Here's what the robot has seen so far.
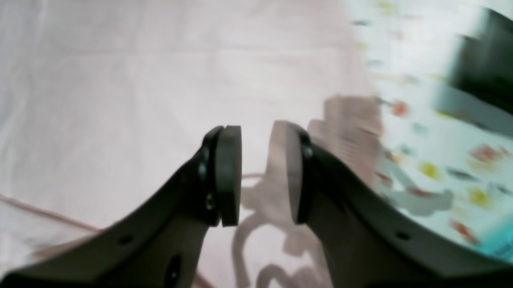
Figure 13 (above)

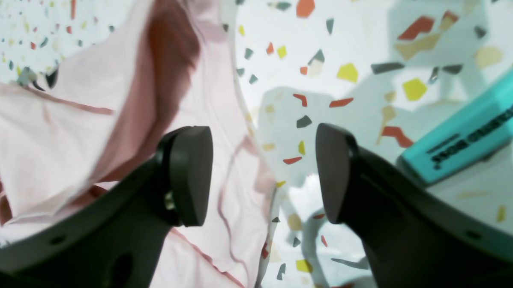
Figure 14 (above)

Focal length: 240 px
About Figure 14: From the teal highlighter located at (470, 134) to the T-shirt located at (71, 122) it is 336 mm.
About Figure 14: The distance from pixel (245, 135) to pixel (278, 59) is 59 mm.
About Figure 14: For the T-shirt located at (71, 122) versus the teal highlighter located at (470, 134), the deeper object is the T-shirt.
